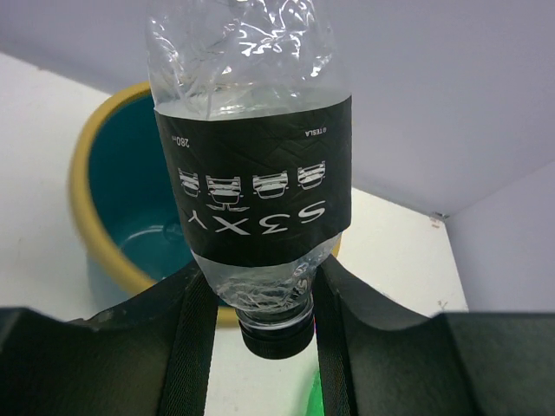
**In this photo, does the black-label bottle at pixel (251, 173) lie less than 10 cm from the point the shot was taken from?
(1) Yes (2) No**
1

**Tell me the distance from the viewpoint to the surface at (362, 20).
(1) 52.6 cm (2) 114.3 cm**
1

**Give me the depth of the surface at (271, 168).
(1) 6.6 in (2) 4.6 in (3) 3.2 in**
3

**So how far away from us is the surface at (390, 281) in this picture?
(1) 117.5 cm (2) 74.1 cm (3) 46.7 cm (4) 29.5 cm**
2

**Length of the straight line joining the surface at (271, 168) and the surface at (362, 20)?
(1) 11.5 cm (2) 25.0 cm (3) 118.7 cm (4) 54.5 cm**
4

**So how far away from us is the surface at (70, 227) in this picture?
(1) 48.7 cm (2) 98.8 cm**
1

